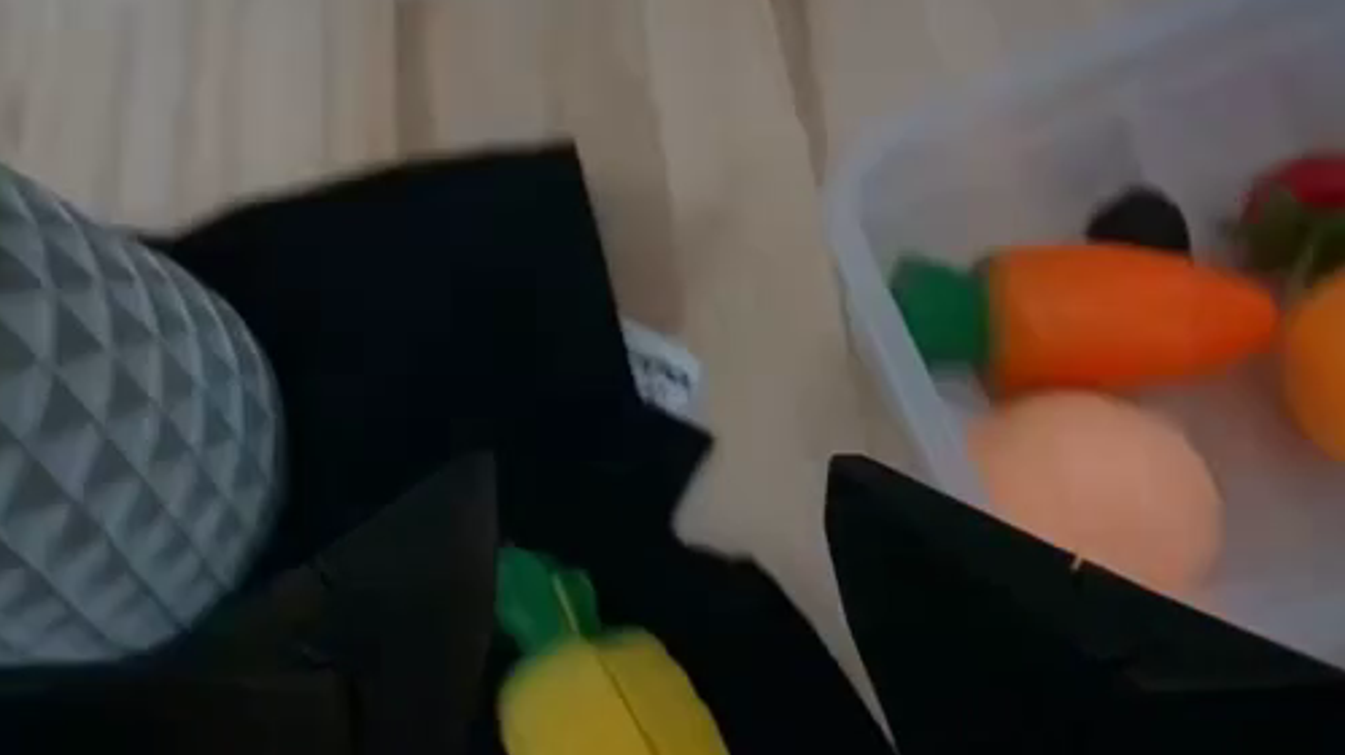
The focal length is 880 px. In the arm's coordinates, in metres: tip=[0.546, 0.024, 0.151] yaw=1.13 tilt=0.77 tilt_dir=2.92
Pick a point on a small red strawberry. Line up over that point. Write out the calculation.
Small red strawberry: at (1330, 208)
Where the gripper would land: (732, 618)
Gap right in the image ≈ 0.161 m
Gap up in the image ≈ 0.096 m
Image right, in the arm's axes = (cos(yaw), sin(yaw)) = (cos(1.13), sin(1.13)) = (0.427, 0.904)
Image up, in the arm's axes = (-sin(yaw), cos(yaw)) = (-0.904, 0.427)
Move = gap right × image right + gap up × image up = 0.161 × (0.427, 0.904) + 0.096 × (-0.904, 0.427) = (-0.018, 0.187) m
New position = tip + move = (0.546, 0.024) + (-0.018, 0.187) = (0.528, 0.211) m
Distance to move = √((-0.018)² + 0.187²) = 0.188 m
Already lined up (within 0.02 m)? 0.188 ≥ 0.02, so no
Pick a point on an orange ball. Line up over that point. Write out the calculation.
Orange ball: at (1098, 478)
Where the gripper would land: (732, 618)
Gap right in the image ≈ 0.086 m
Gap up in the image ≈ 0.024 m
Image right, in the arm's axes = (cos(yaw), sin(yaw)) = (cos(1.13), sin(1.13)) = (0.427, 0.904)
Image up, in the arm's axes = (-sin(yaw), cos(yaw)) = (-0.904, 0.427)
Move = gap right × image right + gap up × image up = 0.086 × (0.427, 0.904) + 0.024 × (-0.904, 0.427) = (0.015, 0.088) m
New position = tip + move = (0.546, 0.024) + (0.015, 0.088) = (0.561, 0.112) m
Distance to move = √(0.015² + 0.088²) = 0.089 m
Already lined up (within 0.02 m)? 0.089 ≥ 0.02, so no
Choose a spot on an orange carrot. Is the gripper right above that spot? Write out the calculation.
Orange carrot: at (1103, 316)
Where the gripper would land: (732, 618)
Gap right in the image ≈ 0.100 m
Gap up in the image ≈ 0.068 m
Image right, in the arm's axes = (cos(yaw), sin(yaw)) = (cos(1.13), sin(1.13)) = (0.427, 0.904)
Image up, in the arm's axes = (-sin(yaw), cos(yaw)) = (-0.904, 0.427)
Move = gap right × image right + gap up × image up = 0.100 × (0.427, 0.904) + 0.068 × (-0.904, 0.427) = (-0.019, 0.119) m
New position = tip + move = (0.546, 0.024) + (-0.019, 0.119) = (0.527, 0.143) m
Distance to move = √((-0.019)² + 0.119²) = 0.121 m
Lined up (within 0.02 m)? 0.121 ≥ 0.02, so no
